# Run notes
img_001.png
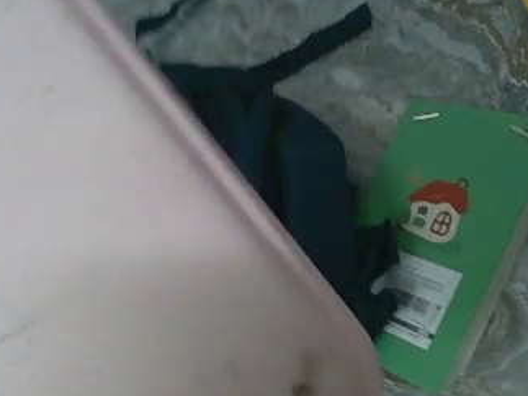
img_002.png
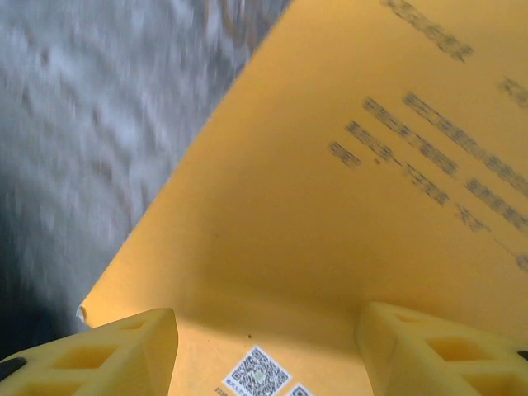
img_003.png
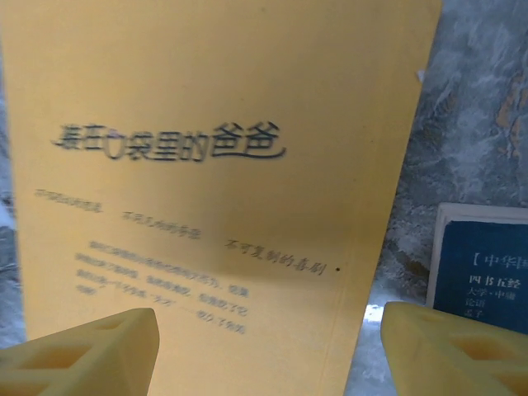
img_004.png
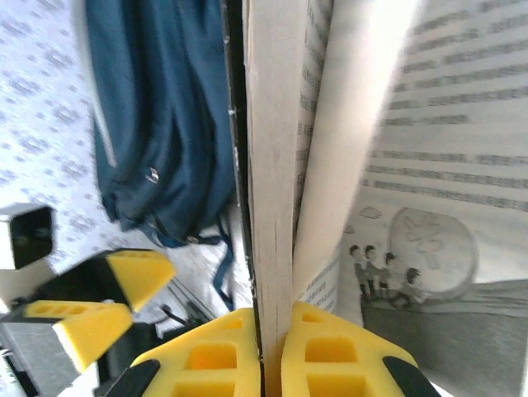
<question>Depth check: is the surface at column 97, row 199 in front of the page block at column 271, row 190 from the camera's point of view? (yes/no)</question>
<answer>no</answer>
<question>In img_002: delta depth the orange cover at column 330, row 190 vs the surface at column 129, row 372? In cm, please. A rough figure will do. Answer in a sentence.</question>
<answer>The orange cover at column 330, row 190 is farther from the camera than the surface at column 129, row 372 by 3 cm.</answer>
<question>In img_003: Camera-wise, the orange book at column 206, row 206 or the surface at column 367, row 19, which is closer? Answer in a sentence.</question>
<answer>For the orange book at column 206, row 206 versus the surface at column 367, row 19, closer to the camera is the surface at column 367, row 19.</answer>
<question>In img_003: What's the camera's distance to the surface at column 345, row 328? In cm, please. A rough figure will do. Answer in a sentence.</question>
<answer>The surface at column 345, row 328 lies at roughly 11 cm from the camera.</answer>
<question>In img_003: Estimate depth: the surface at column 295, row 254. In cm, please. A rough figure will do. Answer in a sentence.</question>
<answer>The surface at column 295, row 254 has a depth from the camera of 11 cm.</answer>
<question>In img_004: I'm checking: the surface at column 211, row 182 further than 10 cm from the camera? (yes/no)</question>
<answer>yes</answer>
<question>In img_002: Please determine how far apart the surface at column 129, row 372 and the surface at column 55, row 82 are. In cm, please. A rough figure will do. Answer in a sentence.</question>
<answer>The distance of the surface at column 129, row 372 from the surface at column 55, row 82 is about 11 cm.</answer>
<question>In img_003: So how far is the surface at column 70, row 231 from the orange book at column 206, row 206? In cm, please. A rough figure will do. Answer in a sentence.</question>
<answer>A straight line from the surface at column 70, row 231 to the orange book at column 206, row 206 would be 7 cm long.</answer>
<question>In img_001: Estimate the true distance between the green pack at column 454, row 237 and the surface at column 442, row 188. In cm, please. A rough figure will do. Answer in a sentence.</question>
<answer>The straight-line distance between the green pack at column 454, row 237 and the surface at column 442, row 188 is 3 cm.</answer>
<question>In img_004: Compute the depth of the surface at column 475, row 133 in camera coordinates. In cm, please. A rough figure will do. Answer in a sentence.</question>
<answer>The estimated depth of the surface at column 475, row 133 from the camera is 12 cm.</answer>
